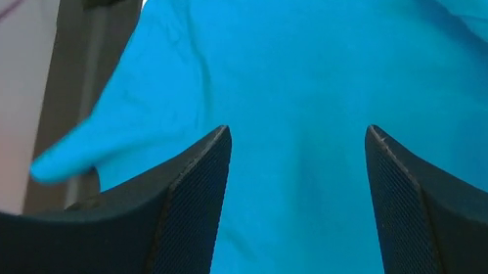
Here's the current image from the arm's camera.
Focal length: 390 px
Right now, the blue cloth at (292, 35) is 0.134 metres from the gripper tips.
